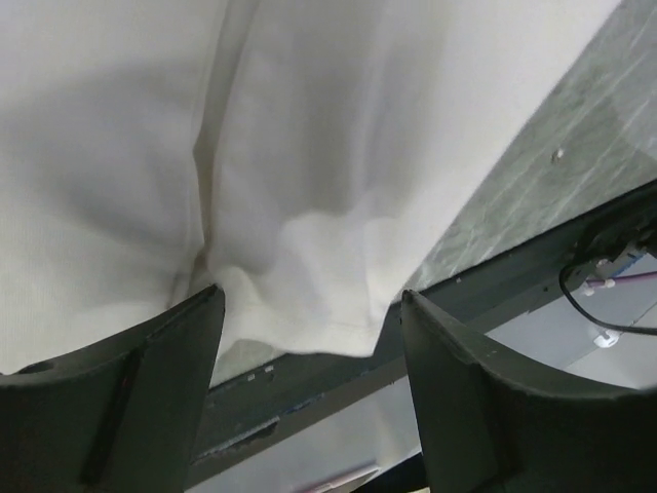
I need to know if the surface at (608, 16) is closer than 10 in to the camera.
yes
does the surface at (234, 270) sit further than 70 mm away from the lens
yes
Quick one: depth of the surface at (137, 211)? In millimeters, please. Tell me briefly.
The distance from the camera to the surface at (137, 211) is 123 mm.
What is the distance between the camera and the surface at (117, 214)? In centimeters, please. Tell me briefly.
From the lens, the surface at (117, 214) is about 12 cm away.
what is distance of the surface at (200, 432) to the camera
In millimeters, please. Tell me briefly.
Along the camera's viewing axis, the surface at (200, 432) is 244 mm out.
